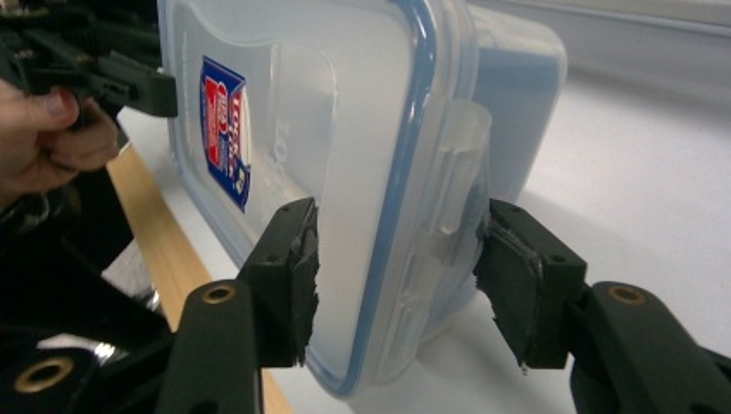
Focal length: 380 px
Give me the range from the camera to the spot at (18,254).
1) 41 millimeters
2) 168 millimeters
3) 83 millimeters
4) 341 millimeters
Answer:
4) 341 millimeters
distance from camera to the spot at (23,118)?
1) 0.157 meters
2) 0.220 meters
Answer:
2) 0.220 meters
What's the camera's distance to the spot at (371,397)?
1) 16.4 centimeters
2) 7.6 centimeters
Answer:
1) 16.4 centimeters
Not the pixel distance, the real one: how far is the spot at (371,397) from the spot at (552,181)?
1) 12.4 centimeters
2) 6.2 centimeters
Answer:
1) 12.4 centimeters
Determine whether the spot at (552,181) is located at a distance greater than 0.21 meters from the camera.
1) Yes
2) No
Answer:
2) No
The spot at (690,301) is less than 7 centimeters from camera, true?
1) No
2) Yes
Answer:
1) No
